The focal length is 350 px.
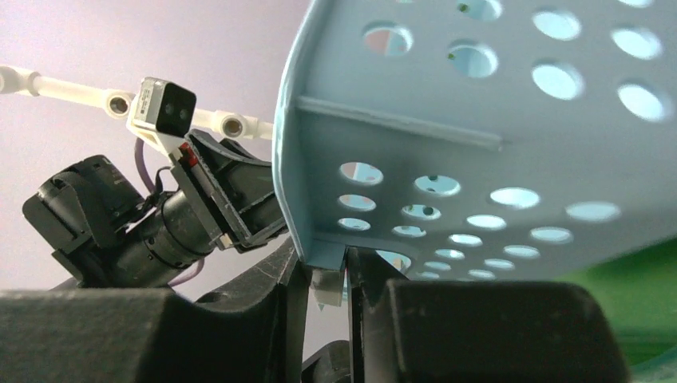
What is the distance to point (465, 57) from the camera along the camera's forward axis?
6.9 cm

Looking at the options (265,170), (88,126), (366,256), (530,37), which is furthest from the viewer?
(88,126)

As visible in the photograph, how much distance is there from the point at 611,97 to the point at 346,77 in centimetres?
5.4

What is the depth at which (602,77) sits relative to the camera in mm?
69

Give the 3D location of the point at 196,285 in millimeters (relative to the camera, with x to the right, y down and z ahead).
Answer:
(-252, 162, 587)

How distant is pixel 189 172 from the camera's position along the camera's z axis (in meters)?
0.264

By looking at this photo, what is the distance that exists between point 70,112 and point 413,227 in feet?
2.206

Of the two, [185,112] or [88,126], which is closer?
[185,112]

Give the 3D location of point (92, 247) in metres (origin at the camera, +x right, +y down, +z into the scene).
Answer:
(-0.208, 0.048, 0.282)

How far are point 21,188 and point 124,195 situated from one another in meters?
0.438

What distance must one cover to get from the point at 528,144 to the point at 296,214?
0.199 feet

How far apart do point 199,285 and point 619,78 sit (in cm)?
62.9

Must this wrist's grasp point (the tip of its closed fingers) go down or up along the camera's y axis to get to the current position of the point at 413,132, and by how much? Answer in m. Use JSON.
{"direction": "up", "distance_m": 0.032}

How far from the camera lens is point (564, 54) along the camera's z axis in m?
0.068

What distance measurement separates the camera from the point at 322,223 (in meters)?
0.116

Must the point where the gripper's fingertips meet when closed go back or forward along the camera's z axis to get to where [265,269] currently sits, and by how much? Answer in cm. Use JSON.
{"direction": "back", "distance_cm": 5.4}

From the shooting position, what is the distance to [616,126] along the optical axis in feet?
0.239

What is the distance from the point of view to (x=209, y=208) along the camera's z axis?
0.260 m

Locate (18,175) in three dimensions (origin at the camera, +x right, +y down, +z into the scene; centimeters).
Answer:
(-53.3, -2.4, 56.0)

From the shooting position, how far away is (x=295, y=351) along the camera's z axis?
7.4 cm

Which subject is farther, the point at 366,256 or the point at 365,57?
the point at 366,256

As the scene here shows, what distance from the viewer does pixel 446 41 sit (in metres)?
0.068

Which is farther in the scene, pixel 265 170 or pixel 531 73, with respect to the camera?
pixel 265 170

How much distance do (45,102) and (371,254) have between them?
27.14 inches

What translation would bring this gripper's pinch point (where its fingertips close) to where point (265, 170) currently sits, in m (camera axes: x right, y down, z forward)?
(-0.056, -0.034, 0.121)

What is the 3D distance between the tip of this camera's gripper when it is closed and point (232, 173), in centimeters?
14.8

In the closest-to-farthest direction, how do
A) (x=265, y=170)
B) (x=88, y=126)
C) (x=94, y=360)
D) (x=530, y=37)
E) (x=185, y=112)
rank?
(x=94, y=360), (x=530, y=37), (x=265, y=170), (x=185, y=112), (x=88, y=126)
